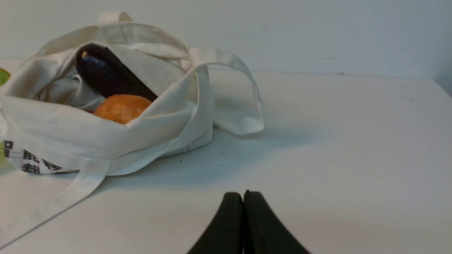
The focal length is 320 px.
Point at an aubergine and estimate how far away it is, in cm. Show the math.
Position in the image: (106, 74)
Endpoints: (99, 92), (125, 66)
Span in the image = sqrt((125 - 99)**2 + (92 - 66)**2) = 37 px
Physical span ~ 4.1 cm
Distance from the camera = focal length * physical span / span in the image = 320 * 4.1 / 37 = 35.5 cm
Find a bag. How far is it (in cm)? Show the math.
Position in the image: (61, 140)
Endpoints: (4, 151), (225, 52)
Span in the image = sqrt((225 - 4)**2 + (151 - 52)**2) = 242 px
Physical span ~ 23.6 cm
Distance from the camera = focal length * physical span / span in the image = 320 * 23.6 / 242 = 31.2 cm
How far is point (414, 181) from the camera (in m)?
0.34
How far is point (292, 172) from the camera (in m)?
0.34
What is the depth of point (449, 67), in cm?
53.6
